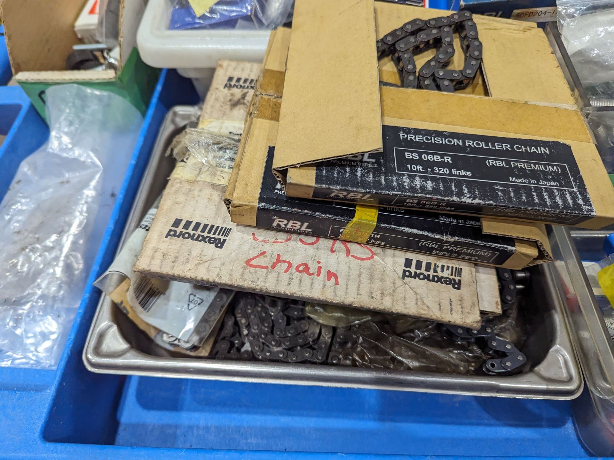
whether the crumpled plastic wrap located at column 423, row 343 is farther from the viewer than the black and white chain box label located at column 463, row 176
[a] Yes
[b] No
a
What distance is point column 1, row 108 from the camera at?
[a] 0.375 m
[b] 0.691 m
a
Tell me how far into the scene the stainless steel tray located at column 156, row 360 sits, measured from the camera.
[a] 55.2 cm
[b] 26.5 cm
b
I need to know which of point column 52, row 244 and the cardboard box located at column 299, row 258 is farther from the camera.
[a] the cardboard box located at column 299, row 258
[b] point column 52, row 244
b
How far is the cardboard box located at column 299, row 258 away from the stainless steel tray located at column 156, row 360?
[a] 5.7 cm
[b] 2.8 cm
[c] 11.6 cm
c
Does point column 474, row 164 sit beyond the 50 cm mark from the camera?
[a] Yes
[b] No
b
